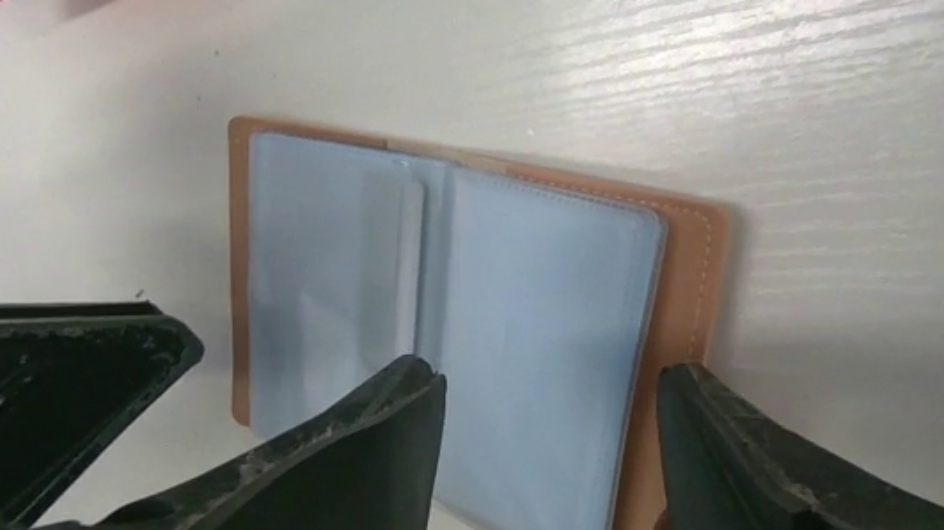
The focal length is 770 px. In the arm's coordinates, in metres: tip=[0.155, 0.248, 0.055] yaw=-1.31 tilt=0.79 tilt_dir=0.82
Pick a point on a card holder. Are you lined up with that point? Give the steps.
Card holder: pixel (448, 261)
Going straight down, the gripper lands at: (629, 327)
Error right in the image: about -0.053 m
Error up in the image: about 0.011 m
Image right, in the arm's axes = (cos(yaw), sin(yaw)) = (cos(-1.31), sin(-1.31)) = (0.258, -0.966)
Image up, in the arm's axes = (-sin(yaw), cos(yaw)) = (0.966, 0.258)
Move = error right * image right + error up * image up = -0.053 * (0.258, -0.966) + 0.011 * (0.966, 0.258) = (-0.003, 0.054) m
Goal = tip + move = (0.155, 0.248) + (-0.003, 0.054) = (0.152, 0.302) m
Length of the move = sqrt((-0.003)^2 + 0.054^2) = 0.054 m
Lined up (within 0.02 m)? 0.054 >= 0.02, so no
